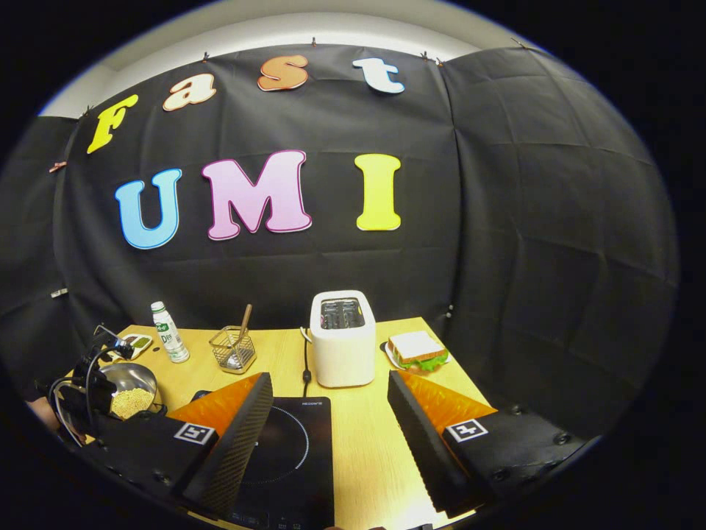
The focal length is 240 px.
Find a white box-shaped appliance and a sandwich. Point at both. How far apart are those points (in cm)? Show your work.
White box-shaped appliance: pixel (343, 324), depth ≈ 44.7 cm
Sandwich: pixel (421, 354), depth ≈ 45.0 cm
Difference across the image ≈ 18.7 cm
Depth difference = 45.0 - 44.7 = 0.3 cm
Straight-line distance = √(difference across the image² + depth difference²) = √(18.7² + 0.3²) = 18.7 cm
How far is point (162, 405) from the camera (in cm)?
34.7
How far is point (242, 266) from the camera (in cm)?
79.9
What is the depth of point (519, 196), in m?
0.58
